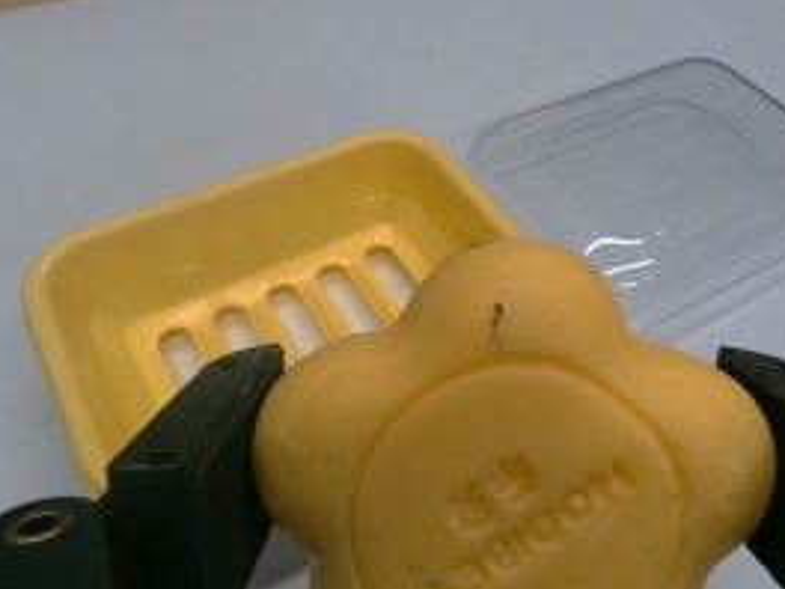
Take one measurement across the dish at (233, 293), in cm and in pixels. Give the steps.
Real span ≈ 12.9 cm
Edge pixels: (48, 384), (444, 155)
Span in pixels = √((444 − 48)² + (384 − 155)²) = 457 px
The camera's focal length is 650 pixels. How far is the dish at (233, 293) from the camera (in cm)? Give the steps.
Distance from the camera = focal length × real span ÷ span in pixels = 650 × 12.9 ÷ 457 = 18.3 cm
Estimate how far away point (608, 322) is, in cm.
7.1
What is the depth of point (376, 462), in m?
0.068
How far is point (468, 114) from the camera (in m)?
0.277
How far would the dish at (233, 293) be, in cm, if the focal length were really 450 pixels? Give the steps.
Distance from the camera = focal length × real span ÷ span in pixels = 450 × 12.9 ÷ 457 = 12.7 cm
